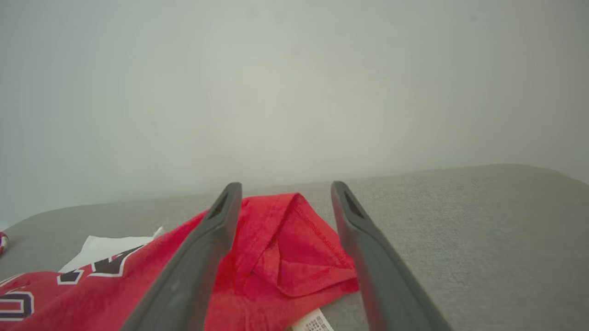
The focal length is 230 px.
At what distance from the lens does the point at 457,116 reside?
0.418 metres

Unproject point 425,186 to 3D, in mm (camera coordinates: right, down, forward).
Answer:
(176, 28, 299)

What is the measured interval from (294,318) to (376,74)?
39.3cm

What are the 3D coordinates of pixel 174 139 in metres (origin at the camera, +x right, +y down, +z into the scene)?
(-0.277, -0.059, 0.522)

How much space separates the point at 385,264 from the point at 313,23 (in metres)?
0.410

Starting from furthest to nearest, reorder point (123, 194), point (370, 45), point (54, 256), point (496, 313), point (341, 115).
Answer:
1. point (123, 194)
2. point (341, 115)
3. point (370, 45)
4. point (54, 256)
5. point (496, 313)

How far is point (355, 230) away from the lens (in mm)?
79

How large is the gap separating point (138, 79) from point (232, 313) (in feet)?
1.620

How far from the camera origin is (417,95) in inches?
16.13

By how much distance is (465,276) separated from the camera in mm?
182

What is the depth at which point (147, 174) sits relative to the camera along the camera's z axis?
581 millimetres

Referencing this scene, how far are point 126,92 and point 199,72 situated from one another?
0.183m

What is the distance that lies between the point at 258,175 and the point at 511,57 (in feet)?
1.725

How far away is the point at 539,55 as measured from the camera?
351 millimetres

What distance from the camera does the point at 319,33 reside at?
0.382m

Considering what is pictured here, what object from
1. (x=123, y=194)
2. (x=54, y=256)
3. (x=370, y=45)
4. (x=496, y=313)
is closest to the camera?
(x=496, y=313)

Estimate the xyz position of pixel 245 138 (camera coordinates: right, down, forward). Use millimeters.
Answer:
(-104, -59, 498)

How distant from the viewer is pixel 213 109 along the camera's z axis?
1.553ft

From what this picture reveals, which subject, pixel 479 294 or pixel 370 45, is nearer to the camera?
pixel 479 294

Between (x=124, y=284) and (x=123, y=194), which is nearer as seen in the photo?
(x=124, y=284)

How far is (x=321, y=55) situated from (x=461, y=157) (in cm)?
35.0

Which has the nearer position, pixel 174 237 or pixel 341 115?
pixel 174 237

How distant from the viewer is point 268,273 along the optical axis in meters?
0.196
